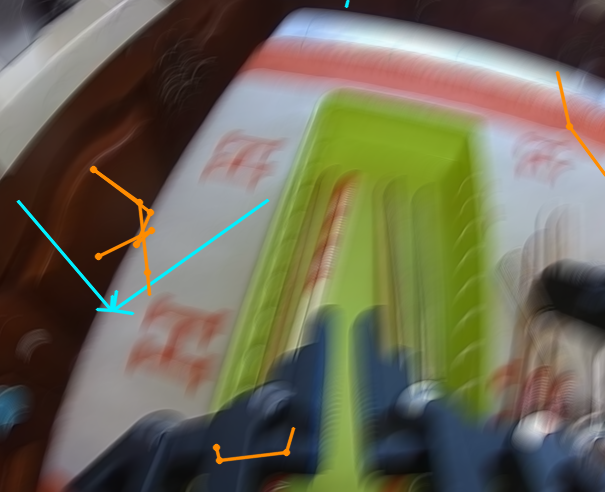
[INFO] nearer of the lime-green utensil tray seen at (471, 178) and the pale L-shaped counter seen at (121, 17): lime-green utensil tray
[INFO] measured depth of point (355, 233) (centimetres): 26
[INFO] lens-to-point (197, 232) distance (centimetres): 26
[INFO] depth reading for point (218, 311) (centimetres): 23
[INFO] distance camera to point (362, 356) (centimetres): 10
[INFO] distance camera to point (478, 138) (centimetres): 25
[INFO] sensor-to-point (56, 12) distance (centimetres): 28
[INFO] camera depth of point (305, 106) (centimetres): 35
